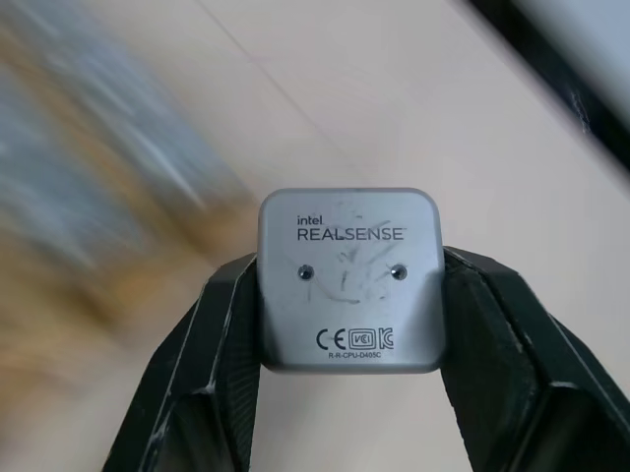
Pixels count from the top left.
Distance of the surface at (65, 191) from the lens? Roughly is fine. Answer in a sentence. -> From the viewpoint of this photo, the surface at (65, 191) is 123 mm away.
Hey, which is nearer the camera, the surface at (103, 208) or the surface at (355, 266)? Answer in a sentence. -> Between the surface at (103, 208) and the surface at (355, 266), the one that comes first in depth is the surface at (355, 266).
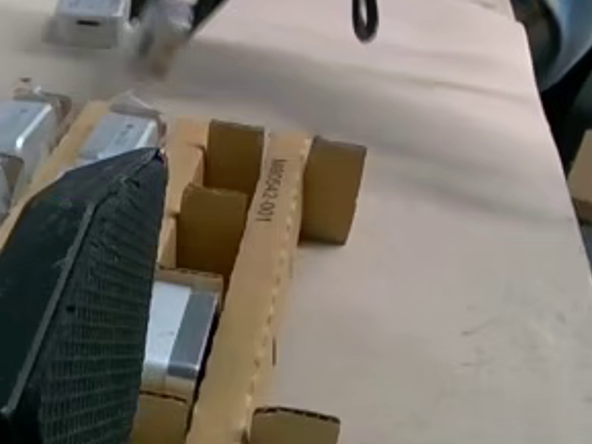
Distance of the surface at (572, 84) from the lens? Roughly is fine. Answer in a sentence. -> From the viewpoint of this photo, the surface at (572, 84) is 788 mm away.
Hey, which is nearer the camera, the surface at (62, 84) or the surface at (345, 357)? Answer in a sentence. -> Between the surface at (62, 84) and the surface at (345, 357), the one that comes first in depth is the surface at (345, 357).
